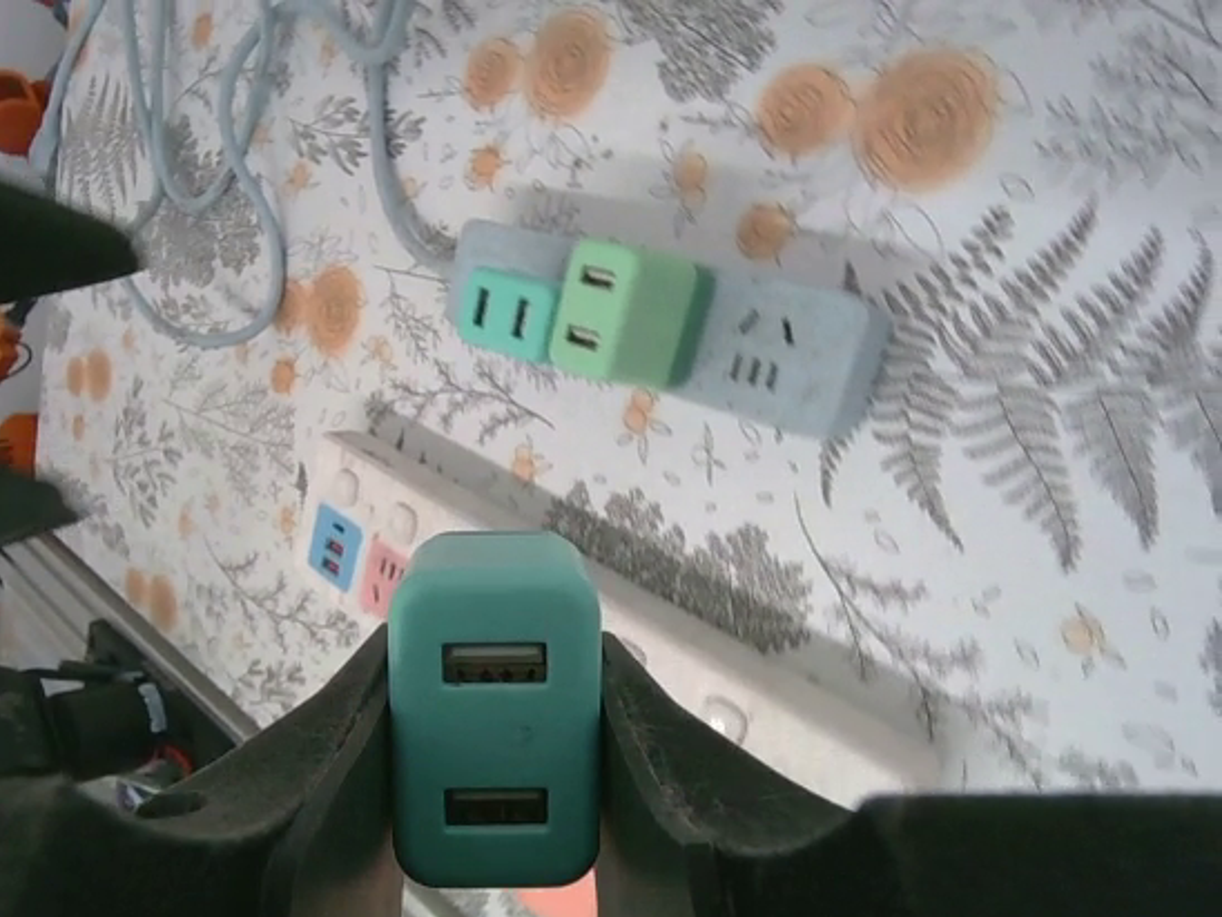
Input: Suppose the teal plug at pixel (491, 670) leans over sideways onto the grey socket strip at pixel (788, 358). Which side of the teal plug at pixel (491, 670) should be propped, left or right, camera's view?
Output: right
Input: Pulled directly away from the camera, would the teal plug at pixel (491, 670) lead the way ahead of the mint plug at pixel (509, 313)?
Output: no
Input: Viewed from the camera, which direction does the grey socket strip at pixel (788, 358) move if it trades places with the teal plug at pixel (491, 670): right or left?
Output: left
Input: Would the green plug at pixel (627, 313) have a smaller row number than the teal plug at pixel (491, 670) in an image array where row 0 is the top?
Output: yes
